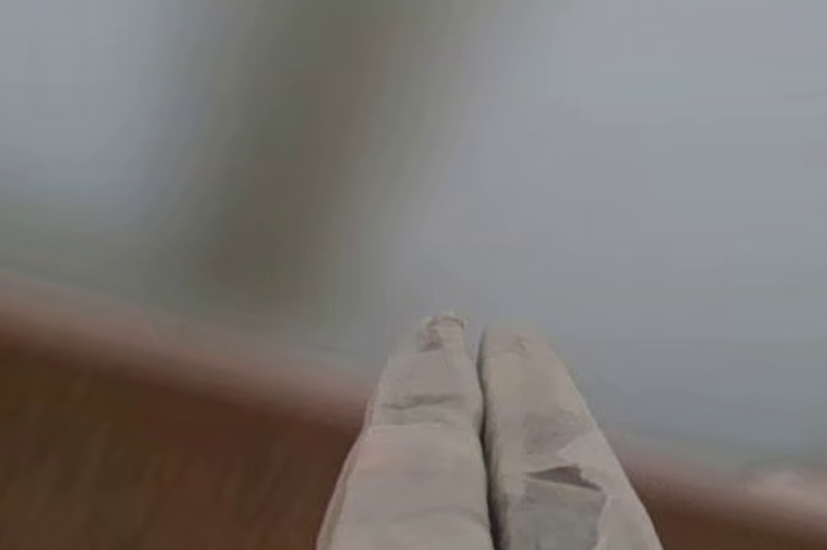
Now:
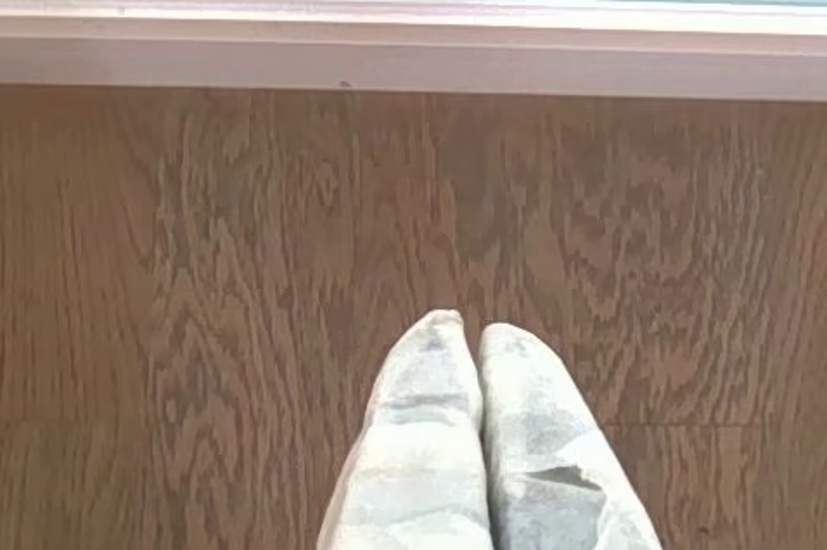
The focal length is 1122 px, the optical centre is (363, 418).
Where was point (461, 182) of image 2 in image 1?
[243, 469]
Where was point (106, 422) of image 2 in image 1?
out of view
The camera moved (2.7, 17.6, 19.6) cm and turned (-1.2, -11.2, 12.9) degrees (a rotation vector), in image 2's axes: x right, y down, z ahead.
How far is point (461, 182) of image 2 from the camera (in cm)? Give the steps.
In image 1: (243, 469)
Lens distortion: small
With the camera's turn undone = (243, 469) rotated by (1.2, 11.2, -12.9) degrees = (473, 446)
Disparity in y = 446 - 182 = 264 px
Pixels from centre = 446 - 418 = 28 px
Depth = (focal length * move down - pixels from centre * move ahead) / disparity = (1122 * 17.6 - 28 * 19.6) / 264 = (19747.2 - 548.8) / 264 = 19198.4 / 264 = 72.7 cm
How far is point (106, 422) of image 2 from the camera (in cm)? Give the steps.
In image 1: out of view, so can't triangulate
Estimated depth ~ 69.0 cm
